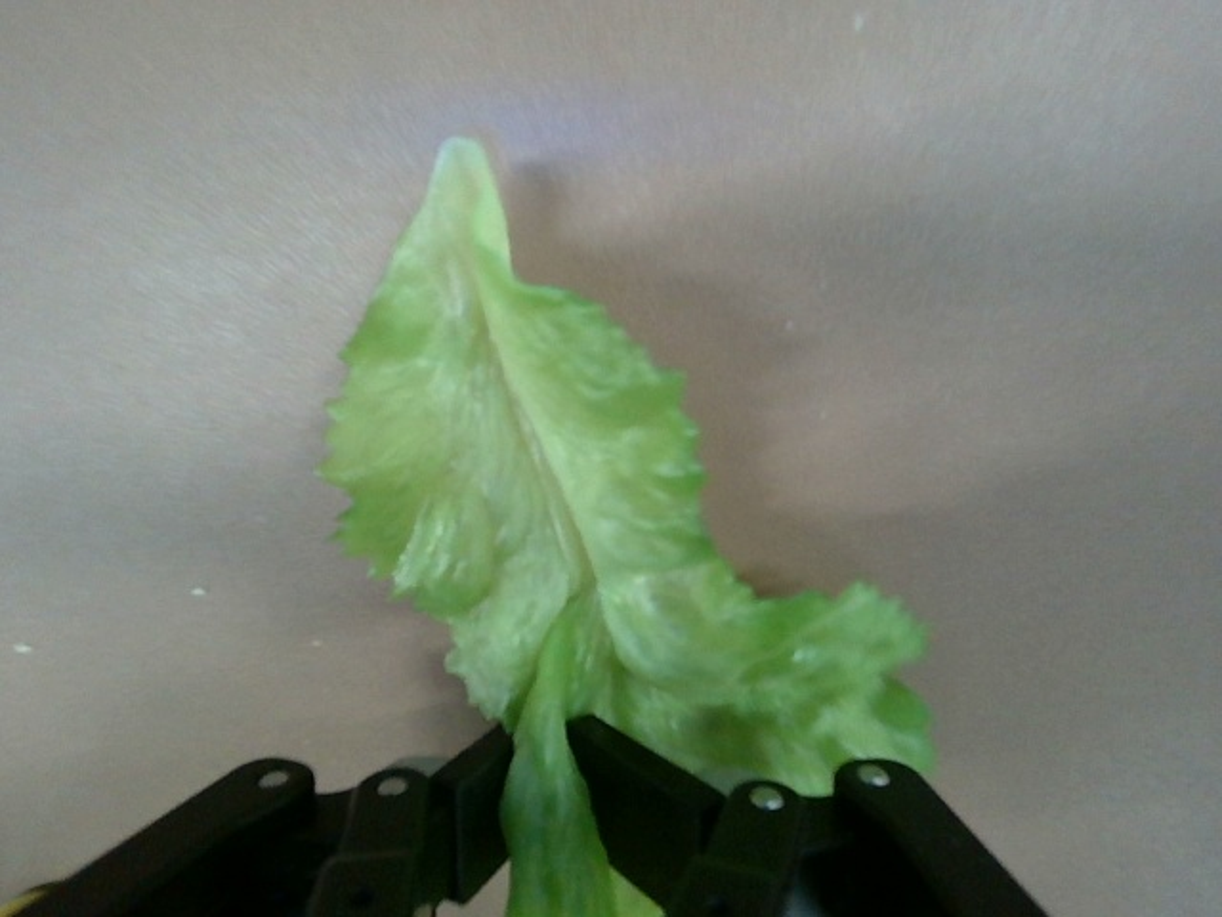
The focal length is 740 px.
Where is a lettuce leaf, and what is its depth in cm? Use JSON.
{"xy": [516, 463], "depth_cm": 13.1}
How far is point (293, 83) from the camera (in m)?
0.130
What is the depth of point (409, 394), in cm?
13.1
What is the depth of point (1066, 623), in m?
0.150
